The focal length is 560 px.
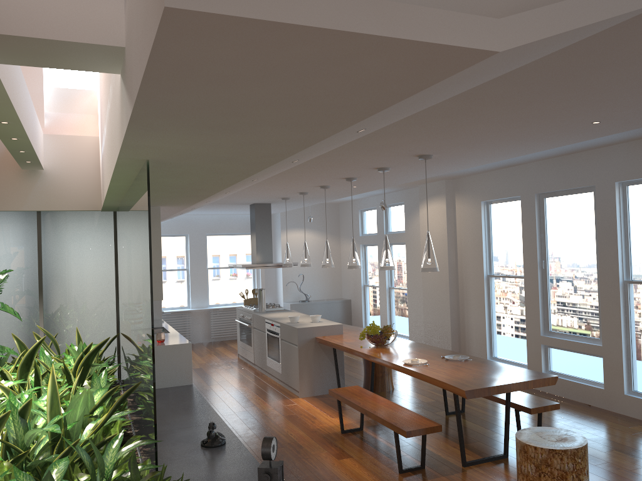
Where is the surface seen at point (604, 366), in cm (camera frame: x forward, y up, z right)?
(576, -131, 293)

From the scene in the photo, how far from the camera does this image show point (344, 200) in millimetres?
10774

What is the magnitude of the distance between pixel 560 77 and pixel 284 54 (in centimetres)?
171

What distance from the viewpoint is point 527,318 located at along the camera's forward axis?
6742 mm

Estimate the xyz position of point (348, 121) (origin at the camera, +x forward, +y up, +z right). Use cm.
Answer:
(225, 48, 11)

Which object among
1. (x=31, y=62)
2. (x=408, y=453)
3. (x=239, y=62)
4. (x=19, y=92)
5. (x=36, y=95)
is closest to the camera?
(x=239, y=62)

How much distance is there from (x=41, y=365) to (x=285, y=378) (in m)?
3.06

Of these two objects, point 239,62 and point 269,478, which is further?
point 269,478

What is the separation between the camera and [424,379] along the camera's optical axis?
457 cm

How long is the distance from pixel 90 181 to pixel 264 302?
3.25 meters

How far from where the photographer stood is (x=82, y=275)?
6125 millimetres

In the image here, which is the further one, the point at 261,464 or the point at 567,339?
the point at 567,339

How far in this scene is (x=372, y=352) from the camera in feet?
18.4

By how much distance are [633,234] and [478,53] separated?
4.87m

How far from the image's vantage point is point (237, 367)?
8462mm

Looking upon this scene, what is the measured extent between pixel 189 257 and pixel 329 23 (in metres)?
10.0

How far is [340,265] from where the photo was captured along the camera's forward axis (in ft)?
38.1

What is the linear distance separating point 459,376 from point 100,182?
421cm

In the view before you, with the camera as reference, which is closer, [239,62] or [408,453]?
[239,62]

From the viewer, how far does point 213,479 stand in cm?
340

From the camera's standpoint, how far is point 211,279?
36.8 feet

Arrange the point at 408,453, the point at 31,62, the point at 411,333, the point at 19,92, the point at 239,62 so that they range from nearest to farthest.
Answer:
the point at 239,62, the point at 31,62, the point at 19,92, the point at 408,453, the point at 411,333

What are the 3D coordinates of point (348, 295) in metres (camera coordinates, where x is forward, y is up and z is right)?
(11.33, -1.12, 0.57)
